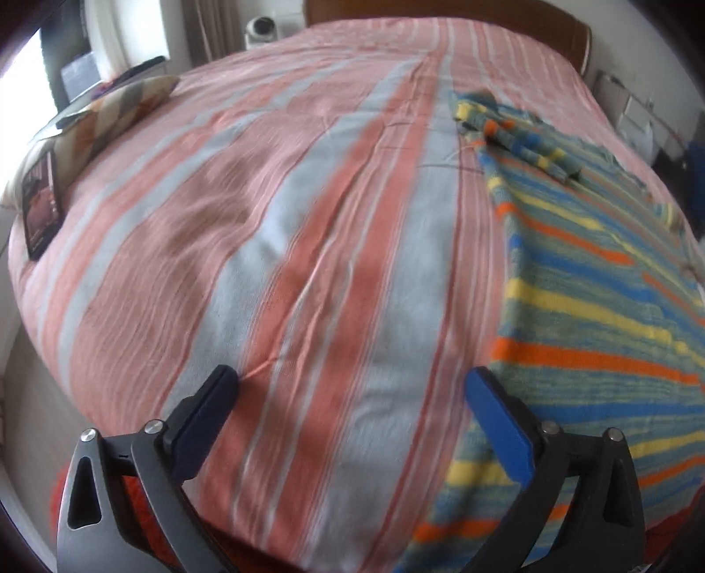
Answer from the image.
the point at (471, 483) or the point at (449, 259) farther away = the point at (449, 259)
depth of the point at (388, 518) = 3 inches
shallower of the point at (269, 514) and the point at (571, 285) = the point at (269, 514)
further back: the point at (414, 176) or the point at (318, 430) = the point at (414, 176)
